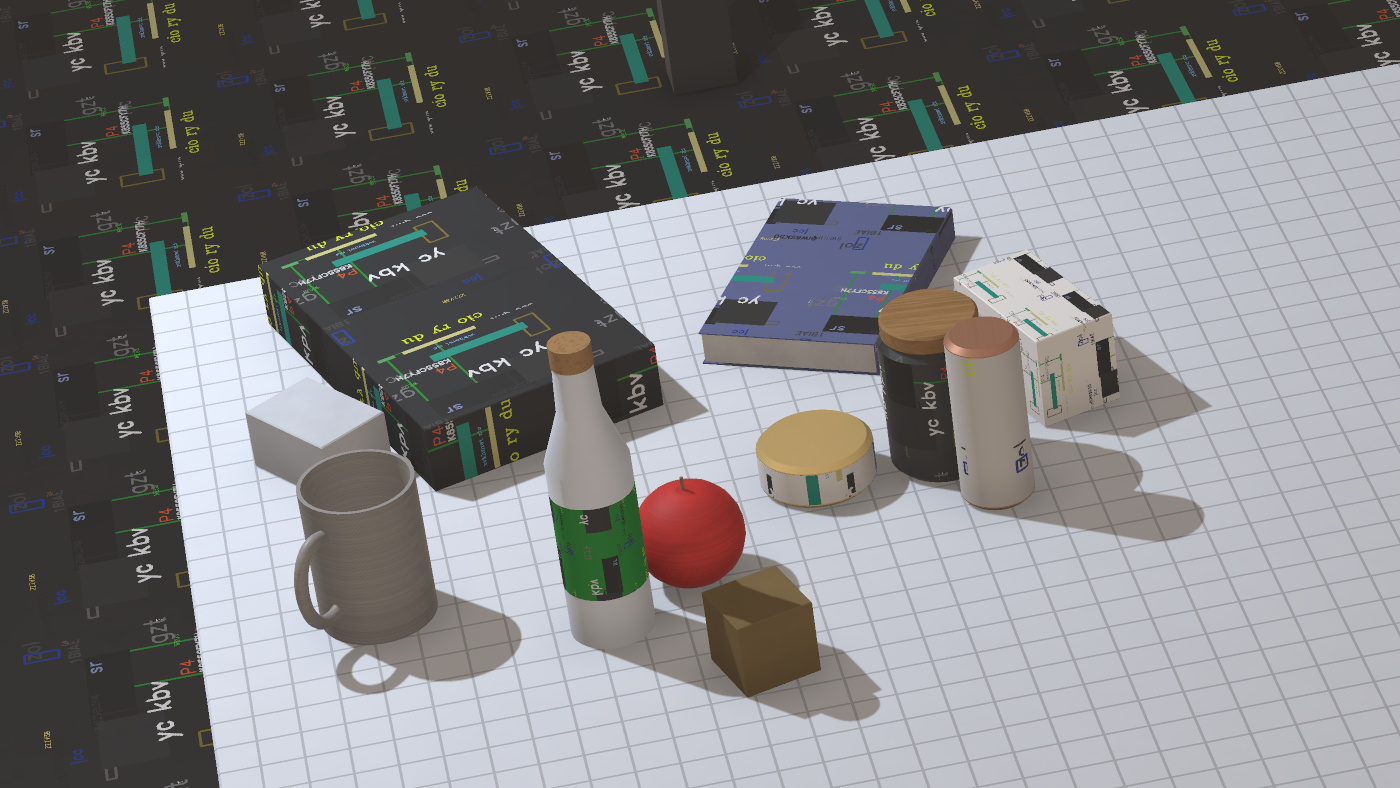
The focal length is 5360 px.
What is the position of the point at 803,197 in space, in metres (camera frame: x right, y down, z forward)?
(0.082, -0.155, 4.232)

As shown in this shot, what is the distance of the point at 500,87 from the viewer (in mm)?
6163

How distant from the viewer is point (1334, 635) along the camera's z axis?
11.889 ft

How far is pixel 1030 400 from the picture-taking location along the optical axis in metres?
3.902

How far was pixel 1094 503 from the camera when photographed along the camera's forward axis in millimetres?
3801

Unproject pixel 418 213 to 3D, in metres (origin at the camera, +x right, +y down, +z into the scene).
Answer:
(-0.219, -0.141, 4.175)

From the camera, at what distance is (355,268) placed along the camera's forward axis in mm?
4113

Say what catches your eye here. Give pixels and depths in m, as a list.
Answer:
- block (311, 428): 3.928 m
- box (1049, 334): 3.863 m

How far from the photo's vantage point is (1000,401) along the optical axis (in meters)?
3.759

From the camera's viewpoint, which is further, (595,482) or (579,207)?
(579,207)

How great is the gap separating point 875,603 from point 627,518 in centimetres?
18.9

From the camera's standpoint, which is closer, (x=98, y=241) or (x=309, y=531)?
(x=309, y=531)

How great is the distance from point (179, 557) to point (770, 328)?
59.15 inches

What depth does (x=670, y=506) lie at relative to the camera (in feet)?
12.254

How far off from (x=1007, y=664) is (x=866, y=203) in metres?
0.616

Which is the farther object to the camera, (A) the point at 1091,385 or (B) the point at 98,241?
(B) the point at 98,241

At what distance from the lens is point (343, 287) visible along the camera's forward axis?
409.0 centimetres

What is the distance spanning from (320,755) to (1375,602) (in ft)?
2.384
